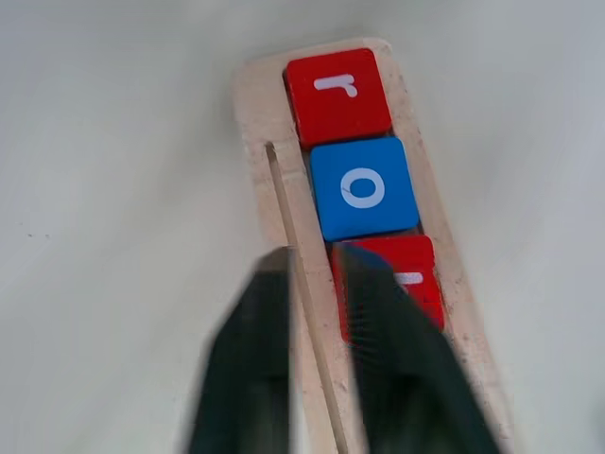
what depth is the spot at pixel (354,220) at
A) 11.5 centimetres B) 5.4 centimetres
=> A
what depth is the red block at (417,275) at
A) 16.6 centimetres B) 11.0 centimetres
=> B
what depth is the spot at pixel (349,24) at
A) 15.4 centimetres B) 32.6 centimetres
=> A
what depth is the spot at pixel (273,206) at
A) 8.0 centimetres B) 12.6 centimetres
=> B
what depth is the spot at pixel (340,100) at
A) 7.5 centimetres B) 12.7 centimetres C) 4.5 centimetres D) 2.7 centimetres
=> B
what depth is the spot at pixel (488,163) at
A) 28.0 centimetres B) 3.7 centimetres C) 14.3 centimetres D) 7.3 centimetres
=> C
